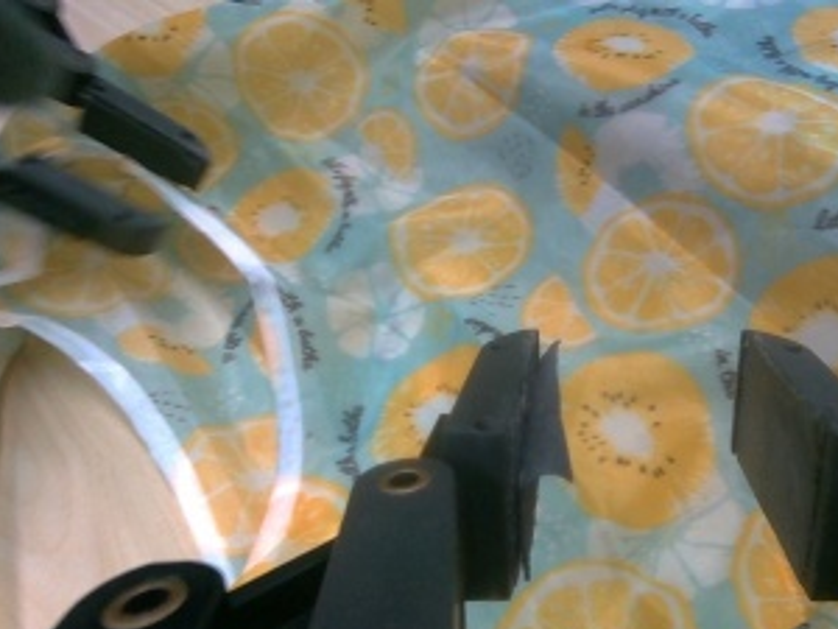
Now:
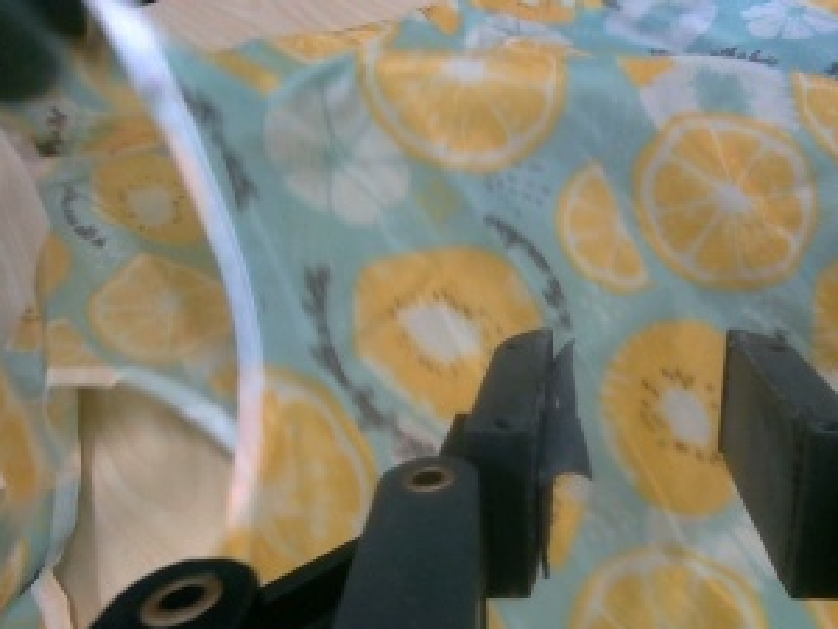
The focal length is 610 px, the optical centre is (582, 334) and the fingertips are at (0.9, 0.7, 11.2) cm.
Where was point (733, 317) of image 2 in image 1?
[673, 344]
